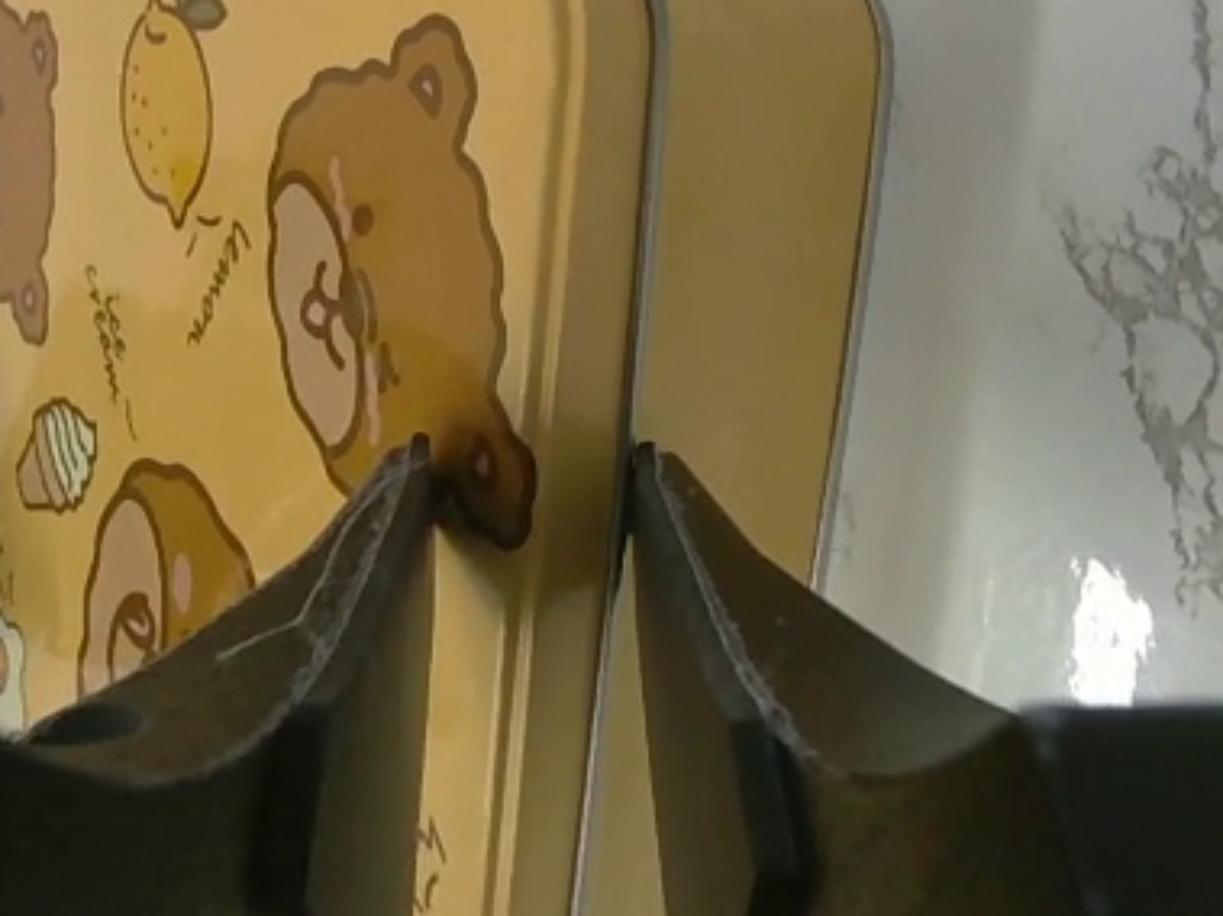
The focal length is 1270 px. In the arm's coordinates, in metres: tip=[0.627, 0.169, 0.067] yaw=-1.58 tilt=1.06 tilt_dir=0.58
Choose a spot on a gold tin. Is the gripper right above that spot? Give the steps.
Gold tin: at (482, 162)
Spot straight below the gripper: (536, 485)
Error right in the picture ~ 0.001 m
Error up in the picture ~ 0.037 m
Picture right, in the arm's axes = (cos(yaw), sin(yaw)) = (cos(-1.58), sin(-1.58)) = (-0.009, -1.000)
Picture up, in the arm's axes = (-sin(yaw), cos(yaw)) = (1.000, -0.009)
Move = error right * picture right + error up * picture up = 0.001 * (-0.009, -1.000) + 0.037 * (1.000, -0.009) = (0.037, -0.001) m
Target = tip + move = (0.627, 0.169) + (0.037, -0.001) = (0.664, 0.168) m
Distance to move = sqrt(0.037**2 + (-0.001)**2) = 0.037 m
Lined up (within 0.02 m)? 0.037 >= 0.02, so no
